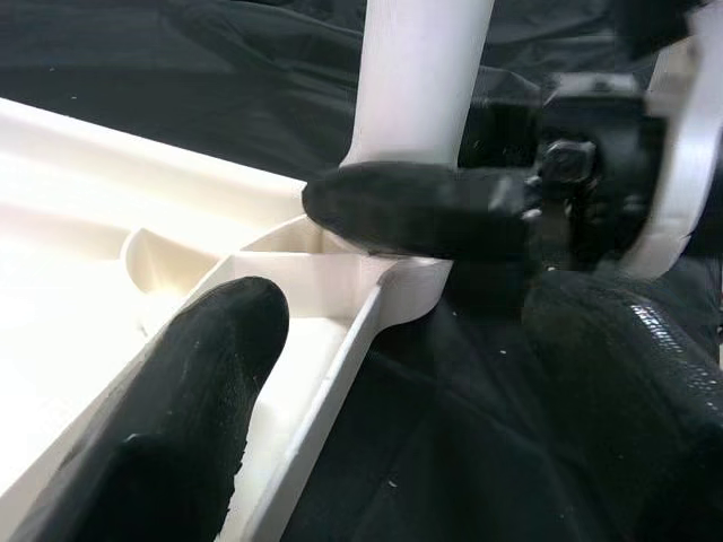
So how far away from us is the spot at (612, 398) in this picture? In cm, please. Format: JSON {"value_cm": 6.7}
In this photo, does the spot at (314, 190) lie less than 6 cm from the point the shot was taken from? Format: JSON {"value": false}
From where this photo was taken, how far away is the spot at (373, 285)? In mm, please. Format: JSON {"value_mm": 161}
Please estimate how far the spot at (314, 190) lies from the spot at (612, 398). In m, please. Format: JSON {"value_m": 0.101}
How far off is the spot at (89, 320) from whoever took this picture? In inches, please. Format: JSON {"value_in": 6.4}
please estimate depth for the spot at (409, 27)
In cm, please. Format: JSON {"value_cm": 11.9}
